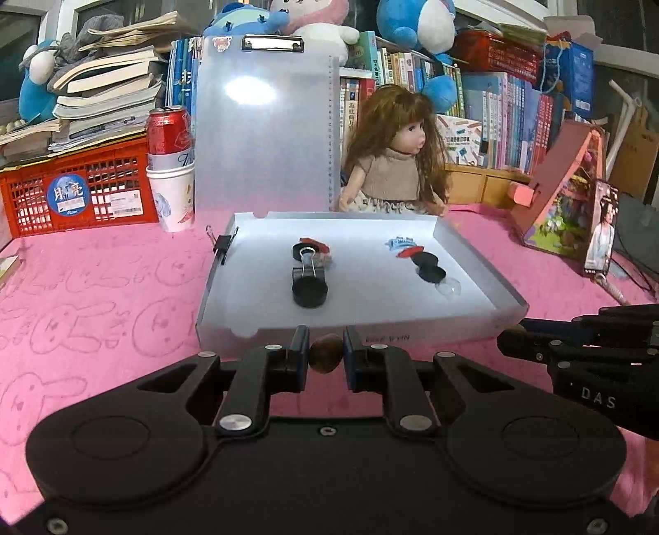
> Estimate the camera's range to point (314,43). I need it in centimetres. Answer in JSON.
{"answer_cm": 40.8}
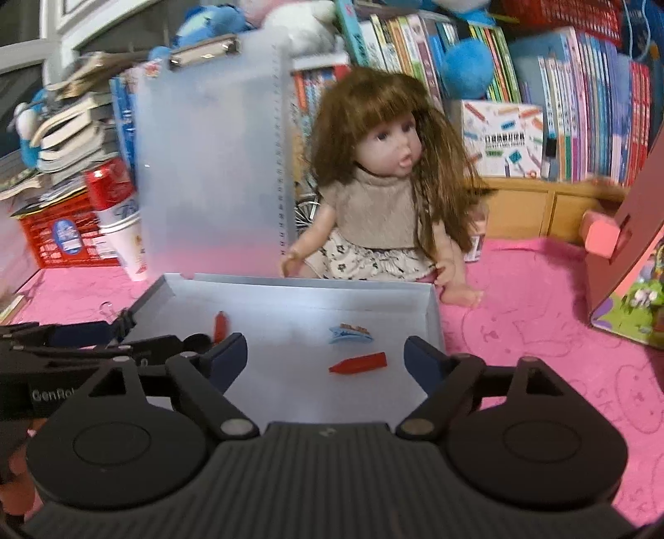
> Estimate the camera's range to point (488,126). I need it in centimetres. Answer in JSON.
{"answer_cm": 31.2}
